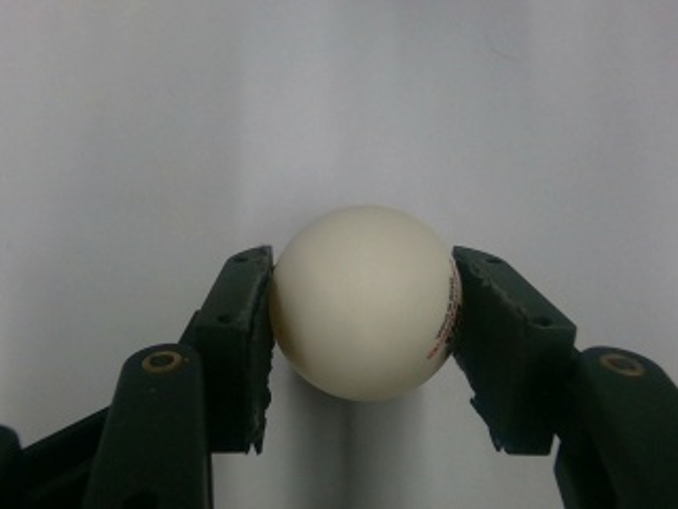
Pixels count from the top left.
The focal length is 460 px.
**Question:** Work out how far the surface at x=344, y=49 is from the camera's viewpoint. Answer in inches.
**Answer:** The estimated depth of the surface at x=344, y=49 from the camera is 5.7 inches.

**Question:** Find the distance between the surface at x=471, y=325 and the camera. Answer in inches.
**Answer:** Looking through the camera, the surface at x=471, y=325 is about 3.4 inches away.

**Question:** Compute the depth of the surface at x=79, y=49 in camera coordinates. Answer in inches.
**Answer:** Along the camera's viewing axis, the surface at x=79, y=49 is 5.6 inches out.

